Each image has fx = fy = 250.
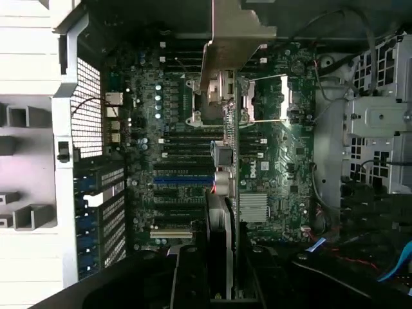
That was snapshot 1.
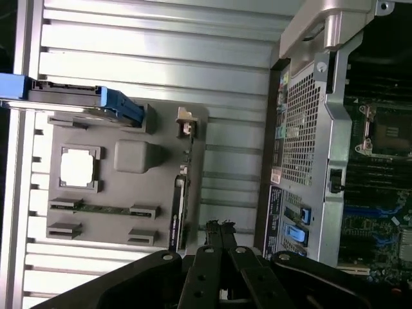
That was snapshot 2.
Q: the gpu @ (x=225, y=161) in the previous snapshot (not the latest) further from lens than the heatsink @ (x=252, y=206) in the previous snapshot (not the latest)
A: nope
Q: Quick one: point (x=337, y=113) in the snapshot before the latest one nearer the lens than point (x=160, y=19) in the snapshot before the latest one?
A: nope
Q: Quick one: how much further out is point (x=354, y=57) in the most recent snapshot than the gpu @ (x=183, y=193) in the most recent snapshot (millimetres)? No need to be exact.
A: about 52 millimetres
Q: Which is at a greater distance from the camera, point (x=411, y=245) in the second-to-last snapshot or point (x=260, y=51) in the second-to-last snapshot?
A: point (x=260, y=51) in the second-to-last snapshot
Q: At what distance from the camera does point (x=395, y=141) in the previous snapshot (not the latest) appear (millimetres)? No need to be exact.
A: about 312 millimetres
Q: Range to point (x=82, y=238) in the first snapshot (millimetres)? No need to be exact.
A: about 266 millimetres
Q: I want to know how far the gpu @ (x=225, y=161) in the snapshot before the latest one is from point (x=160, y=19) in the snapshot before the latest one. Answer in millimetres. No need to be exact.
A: about 258 millimetres
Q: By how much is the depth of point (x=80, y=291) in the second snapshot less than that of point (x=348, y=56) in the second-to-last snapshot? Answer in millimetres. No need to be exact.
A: 312 millimetres
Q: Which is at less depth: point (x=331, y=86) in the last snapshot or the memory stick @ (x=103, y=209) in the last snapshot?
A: point (x=331, y=86) in the last snapshot
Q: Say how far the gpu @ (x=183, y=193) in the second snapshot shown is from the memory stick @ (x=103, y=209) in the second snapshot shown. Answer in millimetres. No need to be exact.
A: about 136 millimetres
